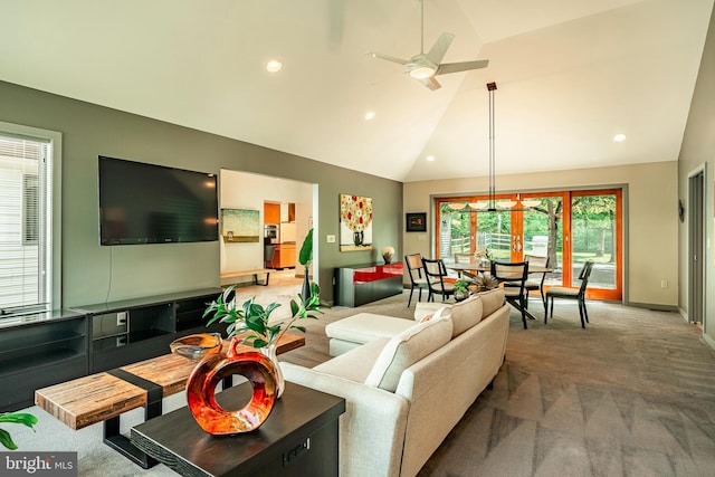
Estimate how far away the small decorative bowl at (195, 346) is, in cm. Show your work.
Endpoints: (171, 352), (222, 341)
Physical size ~ 37.6 cm
Size in pixels = sqrt((222 - 171)**2 + (352 - 341)**2) = 52 px
Focal length ~ 390 px
Distance from the camera = focal length * physical size / size in pixels = 390 * 37.6 / 52 = 282.0 cm
